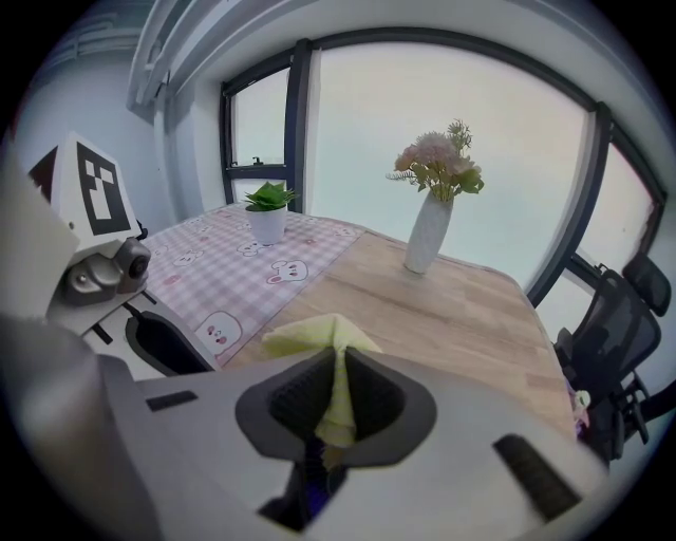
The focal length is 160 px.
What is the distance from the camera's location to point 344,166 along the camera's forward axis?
86.6cm

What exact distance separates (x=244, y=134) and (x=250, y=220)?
1.38 meters

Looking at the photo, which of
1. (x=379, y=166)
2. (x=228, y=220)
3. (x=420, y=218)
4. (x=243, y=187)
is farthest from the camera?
(x=243, y=187)

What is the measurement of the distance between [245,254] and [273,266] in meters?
0.10

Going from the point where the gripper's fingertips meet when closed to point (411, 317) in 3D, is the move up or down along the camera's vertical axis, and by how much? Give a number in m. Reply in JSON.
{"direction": "down", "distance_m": 0.028}

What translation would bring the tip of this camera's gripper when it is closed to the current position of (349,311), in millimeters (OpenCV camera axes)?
(20, 14, 154)

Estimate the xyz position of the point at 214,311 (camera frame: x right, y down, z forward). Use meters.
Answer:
(-0.214, 0.068, 0.224)

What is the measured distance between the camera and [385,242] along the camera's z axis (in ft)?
1.61

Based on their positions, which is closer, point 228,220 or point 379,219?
point 228,220

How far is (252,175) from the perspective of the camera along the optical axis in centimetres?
111.1

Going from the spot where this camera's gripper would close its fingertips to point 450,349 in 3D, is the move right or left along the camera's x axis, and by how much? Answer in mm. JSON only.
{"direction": "right", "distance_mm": 179}

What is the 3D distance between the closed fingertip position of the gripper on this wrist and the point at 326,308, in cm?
15.5

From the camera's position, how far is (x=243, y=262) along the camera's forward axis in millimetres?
340

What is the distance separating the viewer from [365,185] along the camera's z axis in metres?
0.87

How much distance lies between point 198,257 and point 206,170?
4.624ft

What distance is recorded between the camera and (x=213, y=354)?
0.551ft

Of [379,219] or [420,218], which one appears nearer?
[420,218]

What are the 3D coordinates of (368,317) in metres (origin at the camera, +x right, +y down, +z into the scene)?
(0.043, 0.076, 0.252)

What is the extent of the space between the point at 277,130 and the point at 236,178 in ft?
2.09

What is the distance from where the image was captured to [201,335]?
0.605 ft

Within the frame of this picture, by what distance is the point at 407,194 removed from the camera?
0.79m

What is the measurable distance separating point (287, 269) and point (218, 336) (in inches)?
7.33

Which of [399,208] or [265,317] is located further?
[399,208]

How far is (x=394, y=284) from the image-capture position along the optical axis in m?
0.33

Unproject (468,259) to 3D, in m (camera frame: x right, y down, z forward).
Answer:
(0.736, -0.066, 0.781)

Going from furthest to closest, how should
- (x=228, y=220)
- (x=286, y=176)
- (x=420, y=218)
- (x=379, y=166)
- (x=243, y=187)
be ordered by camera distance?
(x=243, y=187) → (x=286, y=176) → (x=379, y=166) → (x=228, y=220) → (x=420, y=218)

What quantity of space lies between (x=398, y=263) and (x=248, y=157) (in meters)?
1.55
